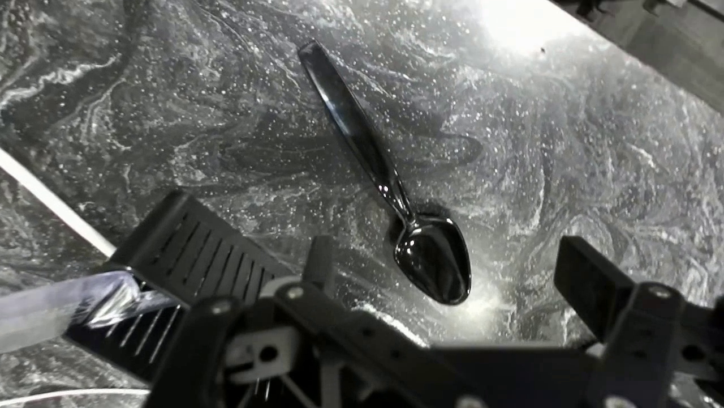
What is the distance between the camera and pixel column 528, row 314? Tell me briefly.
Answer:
The camera sees pixel column 528, row 314 at a depth of 15.4 inches.
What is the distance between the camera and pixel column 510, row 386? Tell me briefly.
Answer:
The camera sees pixel column 510, row 386 at a depth of 3.3 inches.
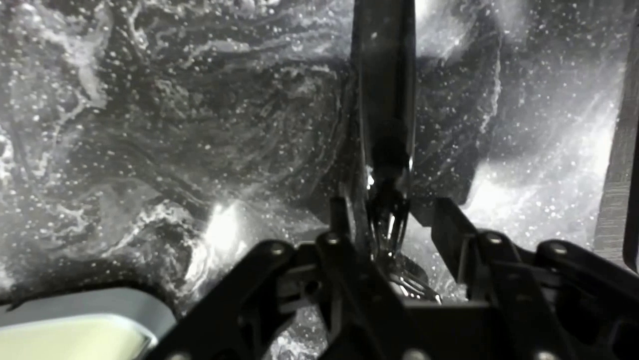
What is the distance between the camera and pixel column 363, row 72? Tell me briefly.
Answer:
The camera sees pixel column 363, row 72 at a depth of 5.8 inches.
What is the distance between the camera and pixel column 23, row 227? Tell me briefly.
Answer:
The camera sees pixel column 23, row 227 at a depth of 7.1 inches.
